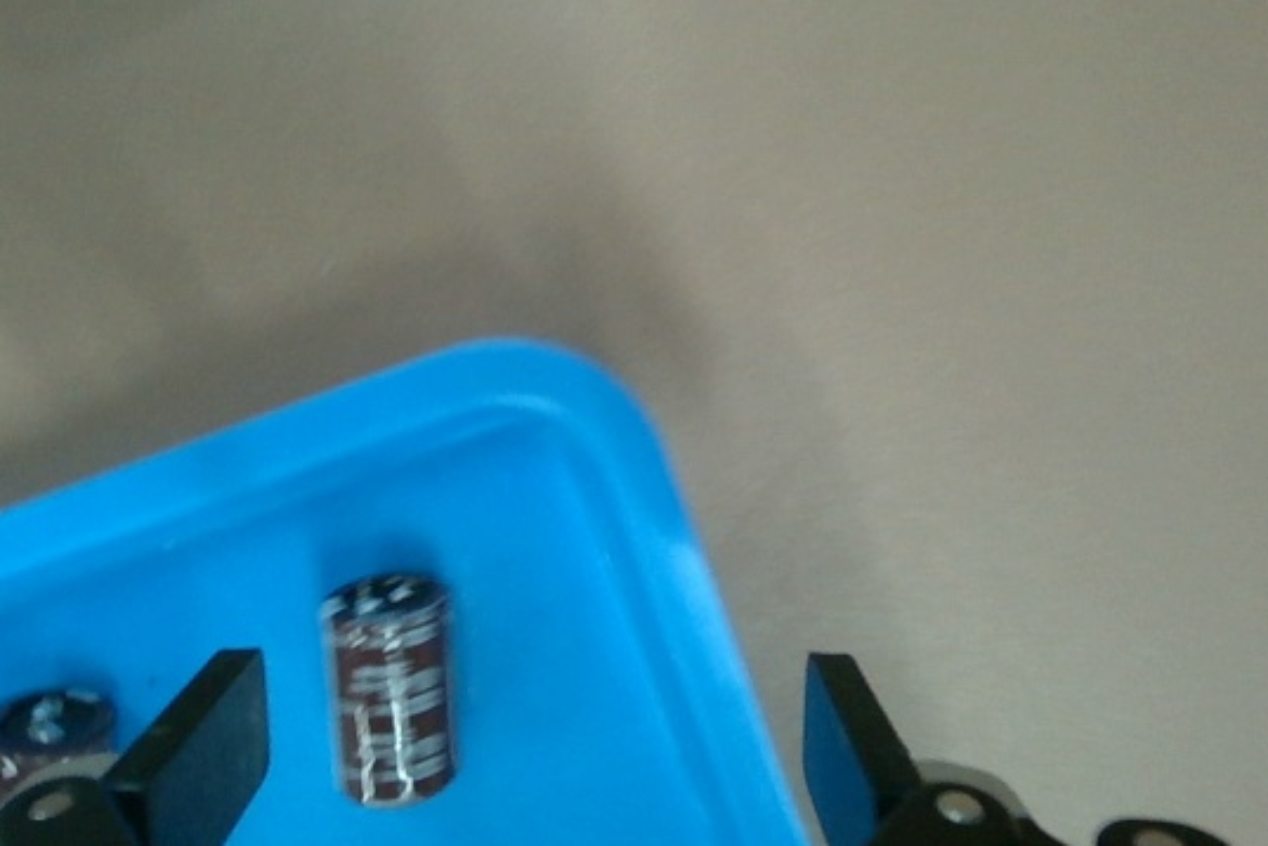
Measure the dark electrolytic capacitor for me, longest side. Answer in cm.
5.2 cm
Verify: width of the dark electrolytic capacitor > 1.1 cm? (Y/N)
Y
